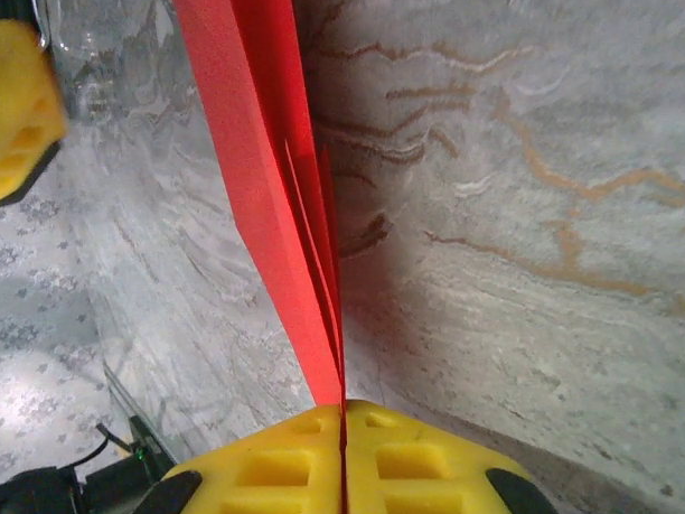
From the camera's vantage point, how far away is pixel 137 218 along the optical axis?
11.92 inches

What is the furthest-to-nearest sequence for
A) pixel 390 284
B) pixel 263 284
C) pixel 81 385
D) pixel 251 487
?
pixel 81 385 → pixel 263 284 → pixel 390 284 → pixel 251 487

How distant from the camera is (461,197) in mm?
87

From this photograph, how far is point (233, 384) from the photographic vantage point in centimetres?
22.1

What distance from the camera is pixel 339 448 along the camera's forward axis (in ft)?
0.236

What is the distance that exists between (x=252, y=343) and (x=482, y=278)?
126 mm

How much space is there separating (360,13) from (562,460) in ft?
0.334

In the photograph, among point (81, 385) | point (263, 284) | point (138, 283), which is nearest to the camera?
point (263, 284)

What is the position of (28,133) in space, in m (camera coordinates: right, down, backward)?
(-0.099, -0.039, -0.136)

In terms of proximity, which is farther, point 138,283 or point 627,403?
point 138,283

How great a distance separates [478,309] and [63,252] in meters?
0.726

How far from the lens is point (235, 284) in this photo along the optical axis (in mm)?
190

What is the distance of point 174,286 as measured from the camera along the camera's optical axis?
0.266 meters

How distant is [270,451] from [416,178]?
62 mm

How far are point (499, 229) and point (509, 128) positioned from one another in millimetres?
18

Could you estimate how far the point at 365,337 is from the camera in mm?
124

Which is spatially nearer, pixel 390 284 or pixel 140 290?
pixel 390 284

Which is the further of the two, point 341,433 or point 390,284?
point 390,284

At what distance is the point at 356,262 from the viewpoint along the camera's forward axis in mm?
119

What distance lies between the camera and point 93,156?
381 millimetres

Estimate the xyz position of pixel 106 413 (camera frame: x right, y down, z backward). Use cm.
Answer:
(-38.3, 25.5, -70.1)

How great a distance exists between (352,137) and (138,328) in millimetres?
353

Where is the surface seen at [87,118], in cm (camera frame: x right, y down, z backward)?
(-21.4, -11.7, -36.3)
